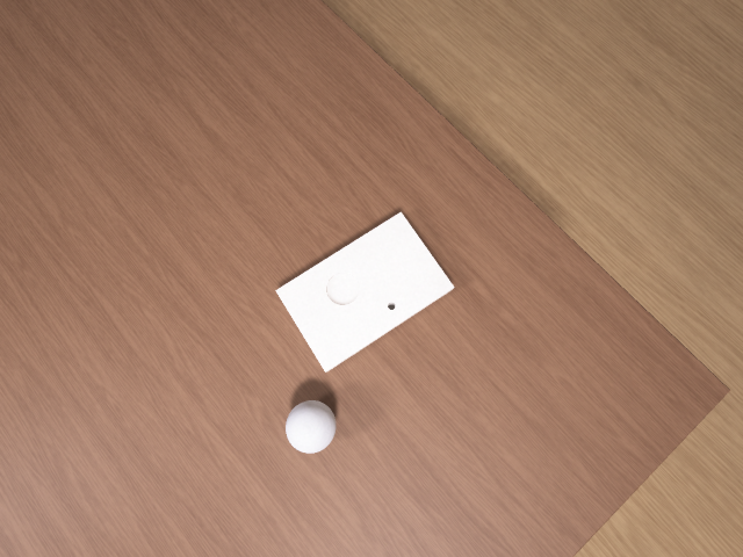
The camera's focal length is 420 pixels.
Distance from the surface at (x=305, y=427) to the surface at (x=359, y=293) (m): 0.143m
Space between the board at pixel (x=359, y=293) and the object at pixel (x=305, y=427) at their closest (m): 0.029m
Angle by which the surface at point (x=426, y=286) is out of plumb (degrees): 90 degrees
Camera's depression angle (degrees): 78 degrees
